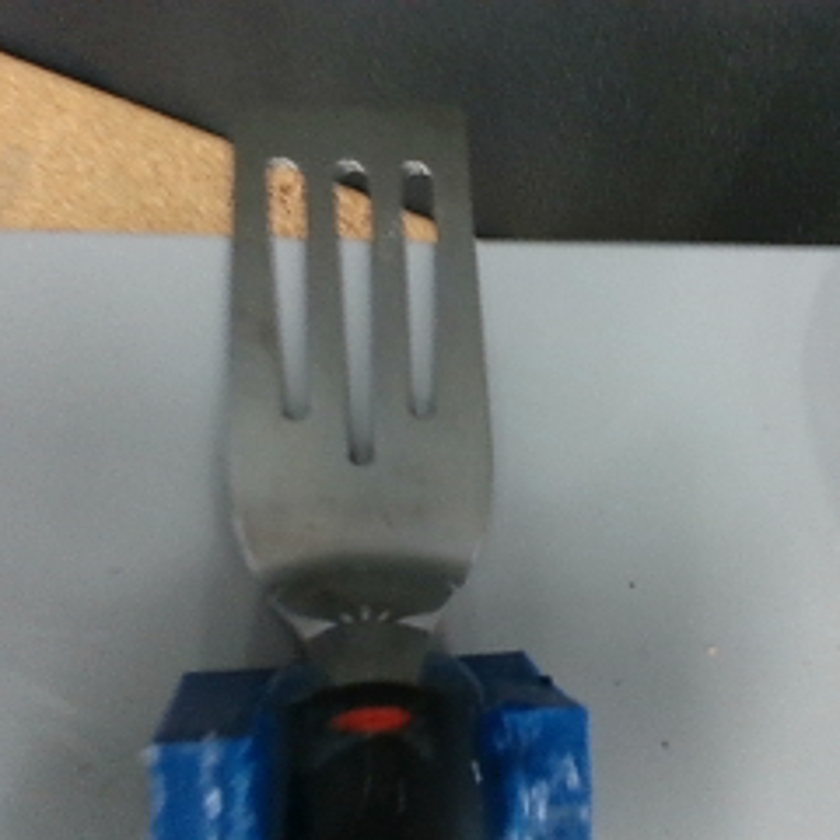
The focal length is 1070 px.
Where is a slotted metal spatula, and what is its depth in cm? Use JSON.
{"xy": [358, 540], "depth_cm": 16.7}
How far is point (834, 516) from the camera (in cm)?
18.7
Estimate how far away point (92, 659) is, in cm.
16.2
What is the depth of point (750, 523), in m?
0.184
